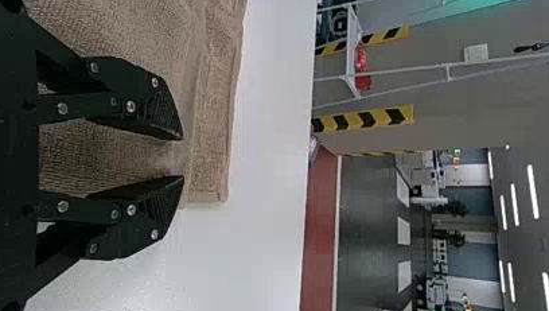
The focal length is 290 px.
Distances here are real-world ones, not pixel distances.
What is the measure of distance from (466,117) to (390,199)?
3.95 metres

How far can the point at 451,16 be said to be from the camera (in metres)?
1.90

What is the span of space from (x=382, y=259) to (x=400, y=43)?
355.1 cm

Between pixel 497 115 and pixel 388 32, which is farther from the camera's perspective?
pixel 388 32

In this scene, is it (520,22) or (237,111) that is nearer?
(237,111)

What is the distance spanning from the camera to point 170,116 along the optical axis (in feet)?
0.58

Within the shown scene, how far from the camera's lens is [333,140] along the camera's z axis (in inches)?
94.54

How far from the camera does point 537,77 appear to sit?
5.061ft

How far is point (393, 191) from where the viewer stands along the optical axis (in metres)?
5.68

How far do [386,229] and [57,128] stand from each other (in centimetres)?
534.6

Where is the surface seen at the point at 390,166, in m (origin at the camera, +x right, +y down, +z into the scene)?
(2.289, 0.213, 5.666)

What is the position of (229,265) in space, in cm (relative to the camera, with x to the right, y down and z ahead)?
(-3.9, 9.7, 25.7)

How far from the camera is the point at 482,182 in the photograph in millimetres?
10763

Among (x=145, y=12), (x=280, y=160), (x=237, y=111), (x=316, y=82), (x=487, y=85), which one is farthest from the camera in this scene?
(x=316, y=82)

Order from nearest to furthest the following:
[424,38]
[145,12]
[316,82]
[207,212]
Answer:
[145,12]
[207,212]
[424,38]
[316,82]

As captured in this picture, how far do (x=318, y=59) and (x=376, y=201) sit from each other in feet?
9.09

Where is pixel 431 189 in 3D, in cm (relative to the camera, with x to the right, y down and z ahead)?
(433.3, 93.2, 790.6)

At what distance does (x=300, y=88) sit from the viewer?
0.39 m

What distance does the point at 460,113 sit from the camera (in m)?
1.73

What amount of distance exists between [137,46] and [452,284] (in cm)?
1336.6

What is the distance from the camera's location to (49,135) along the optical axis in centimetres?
15.1

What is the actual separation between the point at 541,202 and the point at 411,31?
657.1 centimetres

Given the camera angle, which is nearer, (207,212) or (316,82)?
(207,212)
